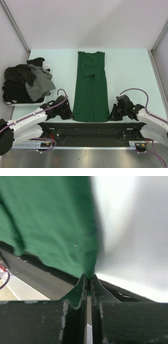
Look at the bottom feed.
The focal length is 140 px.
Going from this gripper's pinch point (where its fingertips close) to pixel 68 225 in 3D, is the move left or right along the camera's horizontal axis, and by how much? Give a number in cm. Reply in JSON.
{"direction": "left", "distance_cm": 2.1}

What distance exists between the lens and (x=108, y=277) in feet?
0.501

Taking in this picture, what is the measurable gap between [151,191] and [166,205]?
1.1cm

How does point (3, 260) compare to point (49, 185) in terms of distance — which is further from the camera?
point (3, 260)

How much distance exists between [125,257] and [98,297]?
0.169 feet

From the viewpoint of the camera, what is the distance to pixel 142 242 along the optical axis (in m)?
0.099

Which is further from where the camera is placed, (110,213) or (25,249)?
(25,249)

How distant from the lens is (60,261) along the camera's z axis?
177 millimetres

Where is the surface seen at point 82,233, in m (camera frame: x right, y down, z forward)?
(-0.001, -0.023, 0.120)

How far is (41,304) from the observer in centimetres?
3.5

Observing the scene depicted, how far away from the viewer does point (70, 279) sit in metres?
0.224

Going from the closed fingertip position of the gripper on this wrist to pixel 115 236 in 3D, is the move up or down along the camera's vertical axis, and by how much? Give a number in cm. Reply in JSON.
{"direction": "up", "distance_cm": 3.7}

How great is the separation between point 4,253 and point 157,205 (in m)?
0.393

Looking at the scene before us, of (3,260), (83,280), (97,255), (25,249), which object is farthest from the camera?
(3,260)

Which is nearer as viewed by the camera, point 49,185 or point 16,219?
point 49,185

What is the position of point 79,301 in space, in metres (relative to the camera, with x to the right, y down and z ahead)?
(-0.002, 0.023, 0.077)

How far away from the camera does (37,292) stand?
0.402m

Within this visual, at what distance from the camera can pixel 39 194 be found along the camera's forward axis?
12.8 centimetres

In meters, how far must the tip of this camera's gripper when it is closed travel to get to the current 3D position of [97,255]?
0.026

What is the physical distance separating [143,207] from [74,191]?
5.0 centimetres

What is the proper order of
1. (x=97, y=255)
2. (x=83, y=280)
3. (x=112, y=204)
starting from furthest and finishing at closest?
1. (x=97, y=255)
2. (x=83, y=280)
3. (x=112, y=204)

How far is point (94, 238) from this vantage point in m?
0.122

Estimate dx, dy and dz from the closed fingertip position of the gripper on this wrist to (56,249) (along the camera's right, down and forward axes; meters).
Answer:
(-0.039, -0.031, 0.017)

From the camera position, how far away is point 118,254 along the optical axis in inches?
4.76

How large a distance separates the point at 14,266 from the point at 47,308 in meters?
0.398

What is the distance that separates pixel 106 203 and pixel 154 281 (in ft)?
0.247

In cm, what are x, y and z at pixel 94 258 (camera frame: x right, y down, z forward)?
(1.0, -0.2, 13.6)
